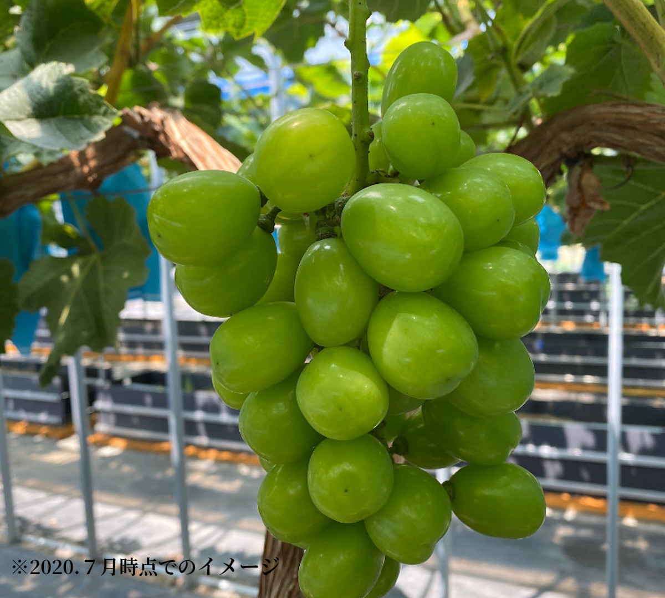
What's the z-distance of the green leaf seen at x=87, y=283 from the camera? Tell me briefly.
Estimated at 63.8cm.
